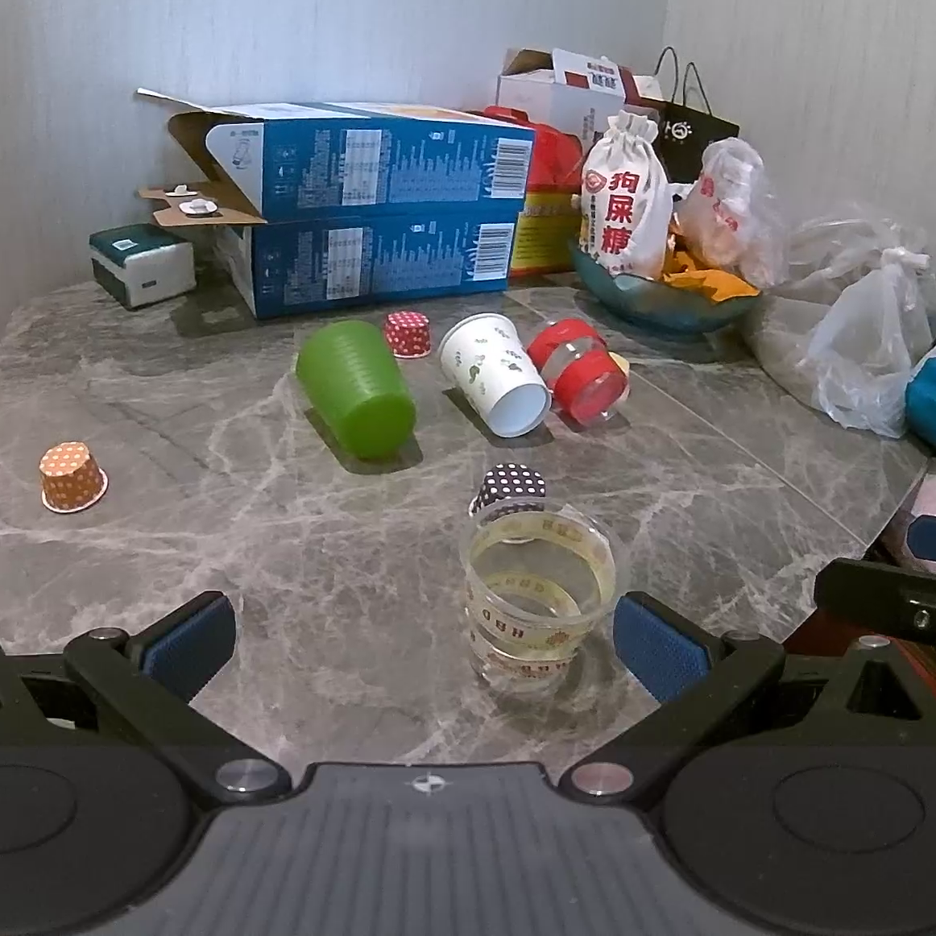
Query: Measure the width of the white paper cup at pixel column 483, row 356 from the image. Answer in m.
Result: 0.055m
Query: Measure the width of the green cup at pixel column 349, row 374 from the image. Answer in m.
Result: 0.062m
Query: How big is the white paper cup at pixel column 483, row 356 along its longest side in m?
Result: 0.099m
